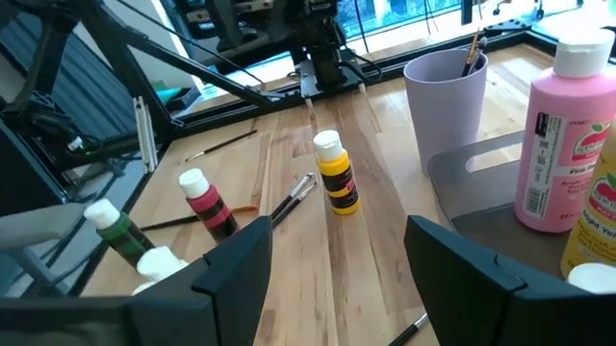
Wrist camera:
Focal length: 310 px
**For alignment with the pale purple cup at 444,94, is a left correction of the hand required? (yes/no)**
no

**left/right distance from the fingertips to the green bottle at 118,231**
Maybe 22.5 centimetres to the left.

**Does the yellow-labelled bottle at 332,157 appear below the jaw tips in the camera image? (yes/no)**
No.

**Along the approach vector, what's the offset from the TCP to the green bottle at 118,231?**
19.8 centimetres in the pointing direction.

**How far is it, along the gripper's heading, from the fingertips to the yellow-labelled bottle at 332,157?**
Still 20.3 centimetres.

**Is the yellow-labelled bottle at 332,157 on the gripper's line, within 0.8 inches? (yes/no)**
no

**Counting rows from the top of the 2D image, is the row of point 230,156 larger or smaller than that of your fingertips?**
The row number is smaller for point 230,156.

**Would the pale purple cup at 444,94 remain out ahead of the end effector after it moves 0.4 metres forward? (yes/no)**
no

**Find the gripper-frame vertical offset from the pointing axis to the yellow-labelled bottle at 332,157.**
Go 4.0 centimetres down.

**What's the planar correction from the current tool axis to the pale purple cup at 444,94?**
Move 10.6 centimetres to the right and 2.3 centimetres up.

